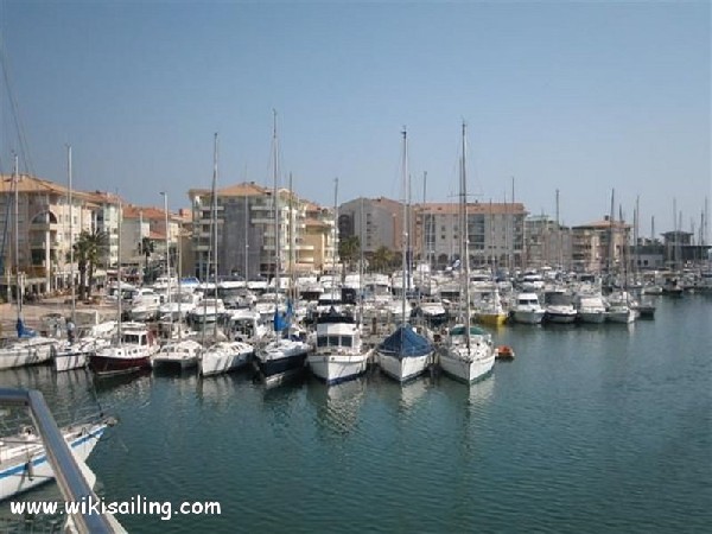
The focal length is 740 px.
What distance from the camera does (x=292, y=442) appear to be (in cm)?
2527

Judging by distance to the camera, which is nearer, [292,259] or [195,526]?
[195,526]

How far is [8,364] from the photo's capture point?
37.0 metres

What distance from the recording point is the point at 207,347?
3859 cm

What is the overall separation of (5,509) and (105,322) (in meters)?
31.0

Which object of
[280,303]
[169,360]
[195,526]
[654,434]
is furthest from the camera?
[280,303]

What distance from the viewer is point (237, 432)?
1038 inches

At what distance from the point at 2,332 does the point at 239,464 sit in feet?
84.0

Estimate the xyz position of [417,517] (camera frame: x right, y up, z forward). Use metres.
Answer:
(1.53, -6.27, 18.39)

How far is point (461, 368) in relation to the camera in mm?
34344

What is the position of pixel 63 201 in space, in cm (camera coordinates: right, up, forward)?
(-2832, 638, 7131)

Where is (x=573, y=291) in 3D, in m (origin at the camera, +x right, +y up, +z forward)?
(22.75, -2.54, 76.94)

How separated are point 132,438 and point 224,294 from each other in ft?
132

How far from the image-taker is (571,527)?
17.9 meters

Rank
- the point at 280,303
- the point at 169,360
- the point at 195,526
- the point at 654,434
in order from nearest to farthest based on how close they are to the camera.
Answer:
the point at 195,526
the point at 654,434
the point at 169,360
the point at 280,303

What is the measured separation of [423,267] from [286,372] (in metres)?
41.6

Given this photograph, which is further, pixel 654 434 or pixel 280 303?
pixel 280 303

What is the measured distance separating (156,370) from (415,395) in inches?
526

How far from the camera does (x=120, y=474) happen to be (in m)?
21.3

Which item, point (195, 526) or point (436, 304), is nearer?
point (195, 526)

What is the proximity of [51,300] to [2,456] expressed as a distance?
44.2m

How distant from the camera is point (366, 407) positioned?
2994 cm

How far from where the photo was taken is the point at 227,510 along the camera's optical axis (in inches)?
741
